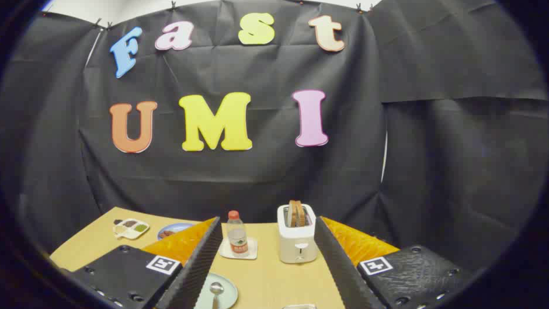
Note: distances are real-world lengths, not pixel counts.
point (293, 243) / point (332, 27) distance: 120.0 cm
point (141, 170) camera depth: 85.0 cm
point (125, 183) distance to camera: 84.1 cm
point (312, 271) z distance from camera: 49.0 cm
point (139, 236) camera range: 59.1 cm
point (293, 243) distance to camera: 49.4 cm
